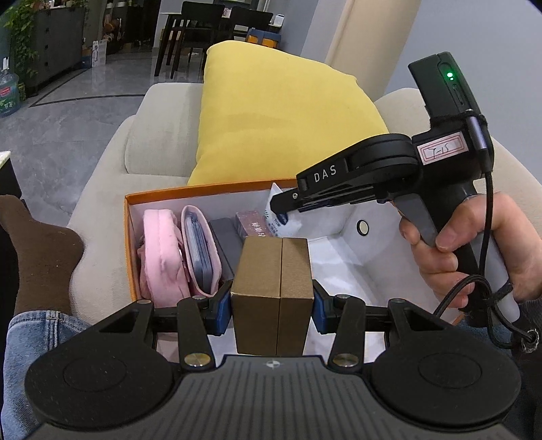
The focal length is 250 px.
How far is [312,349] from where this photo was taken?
25.5cm

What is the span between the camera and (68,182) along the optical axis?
0.853m

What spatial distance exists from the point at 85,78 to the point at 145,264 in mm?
3112

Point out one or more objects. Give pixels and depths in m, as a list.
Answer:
- brown cardboard box [272,291]: 0.118 m
- pink pouch [162,257]: 0.171 m
- pink case [200,250]: 0.204 m
- yellow cushion [281,114]: 0.405 m
- orange box [127,244]: 0.168 m
- small mauve box [251,223]: 0.250 m

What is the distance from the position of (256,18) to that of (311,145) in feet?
7.889

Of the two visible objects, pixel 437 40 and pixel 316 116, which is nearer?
pixel 316 116

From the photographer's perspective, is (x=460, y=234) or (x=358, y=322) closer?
(x=358, y=322)

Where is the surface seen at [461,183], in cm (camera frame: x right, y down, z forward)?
(12.2, -2.8, 12.9)

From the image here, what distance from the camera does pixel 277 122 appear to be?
39.9cm

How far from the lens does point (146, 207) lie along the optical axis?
0.213m

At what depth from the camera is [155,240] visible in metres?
0.172

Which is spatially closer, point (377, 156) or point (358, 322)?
point (358, 322)

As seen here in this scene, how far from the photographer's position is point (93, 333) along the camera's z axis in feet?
0.199

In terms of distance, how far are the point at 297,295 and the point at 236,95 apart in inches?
15.28

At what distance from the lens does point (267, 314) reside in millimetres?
120

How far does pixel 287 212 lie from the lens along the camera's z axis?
21.7 centimetres

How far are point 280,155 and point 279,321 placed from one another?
0.315m

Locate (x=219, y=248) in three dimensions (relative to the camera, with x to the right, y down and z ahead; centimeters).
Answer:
(-5.1, 2.1, 23.7)
